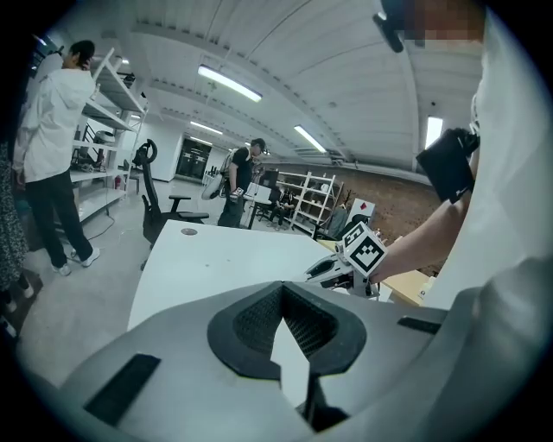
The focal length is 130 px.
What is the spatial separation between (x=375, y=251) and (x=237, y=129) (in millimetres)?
5733

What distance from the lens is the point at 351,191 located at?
12.333ft

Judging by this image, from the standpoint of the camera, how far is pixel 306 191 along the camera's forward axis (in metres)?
4.438

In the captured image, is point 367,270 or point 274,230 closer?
point 367,270

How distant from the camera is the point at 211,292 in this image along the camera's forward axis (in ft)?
0.745

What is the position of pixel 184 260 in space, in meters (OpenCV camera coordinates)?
(-0.239, 0.105, 0.278)

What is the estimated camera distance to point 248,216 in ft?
12.999

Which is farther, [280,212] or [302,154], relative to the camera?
[302,154]

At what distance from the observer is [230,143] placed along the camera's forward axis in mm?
5399

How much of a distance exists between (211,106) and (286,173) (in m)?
3.432

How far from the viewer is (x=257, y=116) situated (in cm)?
309.0

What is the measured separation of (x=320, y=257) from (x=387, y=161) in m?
4.134

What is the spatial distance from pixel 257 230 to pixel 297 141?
129.99 inches

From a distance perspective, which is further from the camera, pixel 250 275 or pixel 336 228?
pixel 336 228

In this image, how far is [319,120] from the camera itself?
244.4 centimetres

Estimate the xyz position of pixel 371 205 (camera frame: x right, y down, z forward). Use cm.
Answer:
(226.3, -33.5, 282.8)

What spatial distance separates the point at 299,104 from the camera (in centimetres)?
206.0
